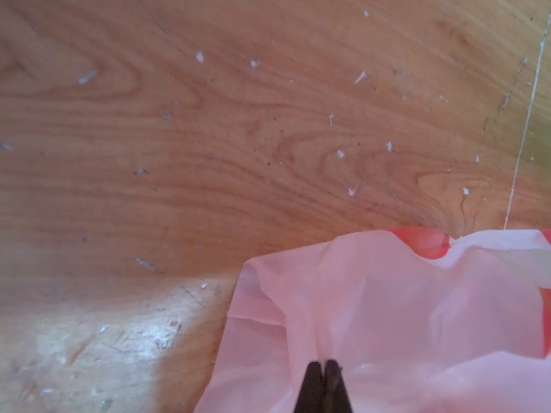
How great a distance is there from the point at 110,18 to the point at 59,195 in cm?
5.2

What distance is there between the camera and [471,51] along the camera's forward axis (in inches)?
5.38

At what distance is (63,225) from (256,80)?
0.078 meters

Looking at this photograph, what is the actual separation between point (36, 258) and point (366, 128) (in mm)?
128

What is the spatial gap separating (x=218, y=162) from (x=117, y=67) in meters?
0.039

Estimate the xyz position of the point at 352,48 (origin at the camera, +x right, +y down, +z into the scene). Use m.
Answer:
(0.033, -0.062, 0.118)

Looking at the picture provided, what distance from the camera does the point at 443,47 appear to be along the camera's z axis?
0.131 meters

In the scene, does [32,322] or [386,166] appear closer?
[32,322]

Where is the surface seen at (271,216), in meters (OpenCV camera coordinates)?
(-0.001, 0.004, 0.122)

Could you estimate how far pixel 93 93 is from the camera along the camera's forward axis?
0.319 feet

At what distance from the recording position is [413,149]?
0.137 meters

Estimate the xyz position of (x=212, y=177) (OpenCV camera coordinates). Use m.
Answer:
(-0.022, -0.010, 0.112)

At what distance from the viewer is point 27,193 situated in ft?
0.320

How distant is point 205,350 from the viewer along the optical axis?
12.5cm

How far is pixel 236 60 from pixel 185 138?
0.032m

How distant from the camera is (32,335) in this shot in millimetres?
106

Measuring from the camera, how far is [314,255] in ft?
0.426

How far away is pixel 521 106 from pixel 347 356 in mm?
172

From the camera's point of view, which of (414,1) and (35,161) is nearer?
(35,161)

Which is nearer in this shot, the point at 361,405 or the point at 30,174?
the point at 30,174

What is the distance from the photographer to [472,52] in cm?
13.7
